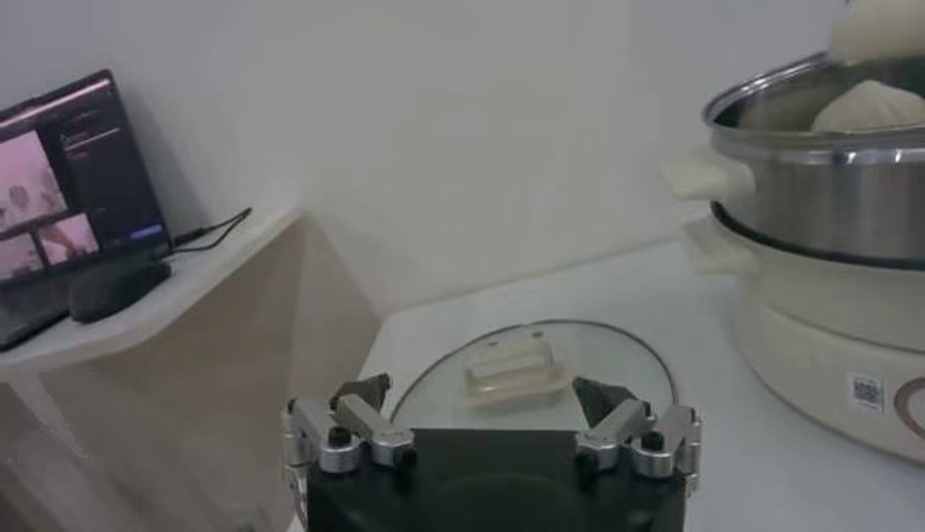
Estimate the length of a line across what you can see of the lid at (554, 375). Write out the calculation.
Real size ≈ 26.8 cm
Opposite edges: (421, 375), (669, 375)
Size in the image = 669 − 421 = 248 px
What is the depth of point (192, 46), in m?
0.627
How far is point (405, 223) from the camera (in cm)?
69.1
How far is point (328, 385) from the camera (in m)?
0.825
